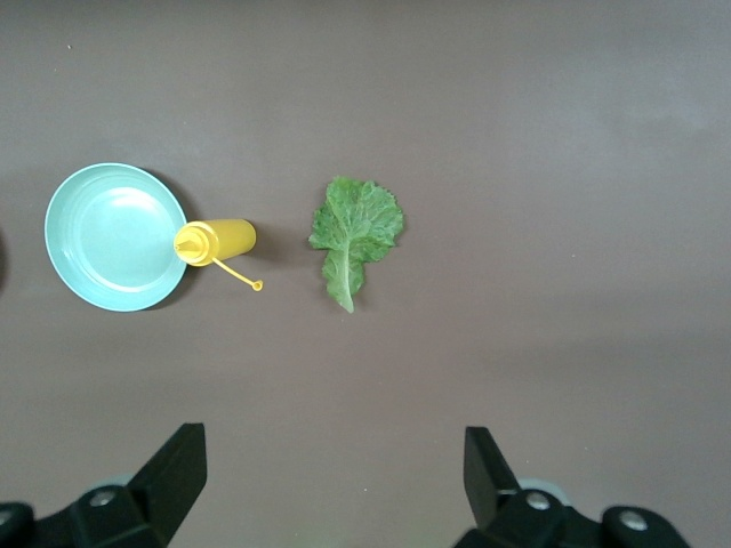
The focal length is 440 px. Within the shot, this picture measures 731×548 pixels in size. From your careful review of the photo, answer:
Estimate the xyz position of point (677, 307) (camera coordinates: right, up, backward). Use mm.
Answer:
(410, -42, -580)

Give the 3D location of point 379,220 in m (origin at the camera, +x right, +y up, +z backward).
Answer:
(0.015, 0.072, -0.575)

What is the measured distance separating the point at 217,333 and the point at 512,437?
0.443 m

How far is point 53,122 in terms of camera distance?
594mm

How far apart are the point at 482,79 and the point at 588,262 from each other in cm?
27.3

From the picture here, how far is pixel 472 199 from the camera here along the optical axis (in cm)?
57.5

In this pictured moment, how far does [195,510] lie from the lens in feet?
2.213

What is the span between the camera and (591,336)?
593 mm

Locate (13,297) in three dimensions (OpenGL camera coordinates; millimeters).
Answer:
(-519, -31, -638)

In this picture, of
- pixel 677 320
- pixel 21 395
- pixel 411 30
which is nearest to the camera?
pixel 411 30

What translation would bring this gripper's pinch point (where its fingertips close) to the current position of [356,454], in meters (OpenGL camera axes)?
(-0.006, -0.201, -0.478)

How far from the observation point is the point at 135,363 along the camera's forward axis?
642 millimetres

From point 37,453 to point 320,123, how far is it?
65.9cm

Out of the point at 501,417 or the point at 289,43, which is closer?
the point at 289,43

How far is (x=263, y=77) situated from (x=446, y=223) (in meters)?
0.303

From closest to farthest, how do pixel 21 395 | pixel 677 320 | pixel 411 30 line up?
pixel 411 30 < pixel 677 320 < pixel 21 395

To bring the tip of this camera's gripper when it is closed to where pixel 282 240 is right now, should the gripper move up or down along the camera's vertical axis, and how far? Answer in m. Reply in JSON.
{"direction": "up", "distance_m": 0.108}

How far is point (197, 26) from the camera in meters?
0.562

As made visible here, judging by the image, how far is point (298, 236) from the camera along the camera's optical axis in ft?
1.962

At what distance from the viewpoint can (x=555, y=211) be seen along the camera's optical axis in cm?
57.1

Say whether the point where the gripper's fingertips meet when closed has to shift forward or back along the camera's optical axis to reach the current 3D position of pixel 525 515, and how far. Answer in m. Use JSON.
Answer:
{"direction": "back", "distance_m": 0.065}

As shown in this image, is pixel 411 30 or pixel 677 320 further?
pixel 677 320

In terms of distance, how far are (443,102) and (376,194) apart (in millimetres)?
144

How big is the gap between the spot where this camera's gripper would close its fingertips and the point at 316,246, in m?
0.435

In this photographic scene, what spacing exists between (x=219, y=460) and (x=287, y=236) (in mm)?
354

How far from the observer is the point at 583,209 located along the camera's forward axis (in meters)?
0.568

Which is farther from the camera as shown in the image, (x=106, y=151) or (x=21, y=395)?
(x=21, y=395)
